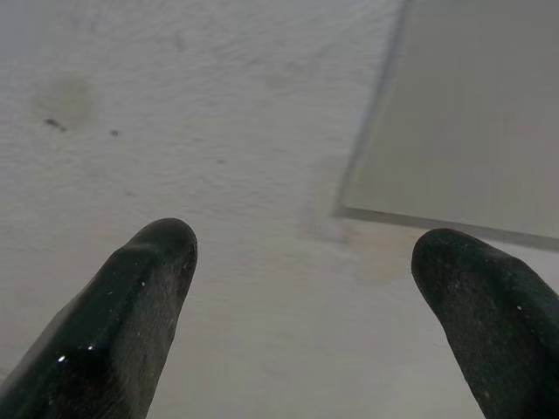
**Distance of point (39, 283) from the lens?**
23.7 centimetres

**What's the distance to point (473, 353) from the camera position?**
7.7 centimetres

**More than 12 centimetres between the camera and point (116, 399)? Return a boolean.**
False

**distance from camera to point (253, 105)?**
18.9 centimetres

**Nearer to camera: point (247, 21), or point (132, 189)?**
Point (247, 21)

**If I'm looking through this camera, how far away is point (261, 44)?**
17.4 centimetres

